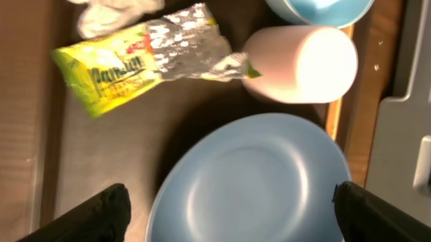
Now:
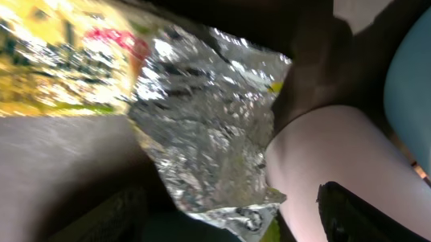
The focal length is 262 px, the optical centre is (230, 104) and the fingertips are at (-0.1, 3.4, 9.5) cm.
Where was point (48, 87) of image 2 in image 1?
[123, 86]
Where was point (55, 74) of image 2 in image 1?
[123, 78]
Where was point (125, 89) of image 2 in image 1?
[152, 67]
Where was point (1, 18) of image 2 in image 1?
[93, 67]
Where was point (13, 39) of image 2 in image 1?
[101, 72]
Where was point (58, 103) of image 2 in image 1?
[130, 91]
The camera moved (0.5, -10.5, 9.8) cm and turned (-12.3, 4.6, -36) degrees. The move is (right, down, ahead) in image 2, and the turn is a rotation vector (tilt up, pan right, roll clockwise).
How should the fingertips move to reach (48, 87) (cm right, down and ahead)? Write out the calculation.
Same point in image 1: (123, 86)
Lens distortion: small
Corrected for the turn = (123, 86) rotated by (12.3, -4.6, 36) degrees = (144, -44)
Shift in y = -44 - 87 = -131 px
Pixels from centre = -44 - 104 = -148 px
Depth = (focal length * move down - pixels from centre * move ahead) / shift = (262 * (-10.5) - (-148) * 9.8) / (-131) = (-2751 - (-1450.4)) / (-131) = -1300.6 / (-131) = 9.9 cm
Right of the camera = (x - centre x) * depth / focal length = (48 - 230) * 9.9 / 262 = -6.9 cm
Down from the camera = (y - centre y) * depth / focal length = (87 - 104) * 9.9 / 262 = -0.6 cm
Offset = (right, down, depth) - fingertips = (-6.9, -0.6, 9.9) - (-0.1, 3.4, 9.5) = (-6.8, -4.0, 0.4) cm
Between the fingers? no
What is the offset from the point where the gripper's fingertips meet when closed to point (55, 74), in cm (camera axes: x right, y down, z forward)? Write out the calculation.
Same point in image 1: (123, 78)
Lens distortion: small
Corrected for the turn = (123, 78) rotated by (12.3, -4.6, 36) degrees = (148, -52)
Shift in y = -52 - 74 = -126 px
Pixels from centre = -52 - 104 = -156 px
Depth = (focal length * move down - pixels from centre * move ahead) / shift = (262 * (-10.5) - (-156) * 9.8) / (-126) = (-2751 - (-1528.8)) / (-126) = -1222.2 / (-126) = 9.7 cm
Right of the camera = (x - centre x) * depth / focal length = (55 - 230) * 9.7 / 262 = -6.5 cm
Down from the camera = (y - centre y) * depth / focal length = (74 - 104) * 9.7 / 262 = -1.1 cm
Offset = (right, down, depth) - fingertips = (-6.5, -1.1, 9.7) - (-0.1, 3.4, 9.5) = (-6.4, -4.5, 0.2) cm
Between the fingers? no
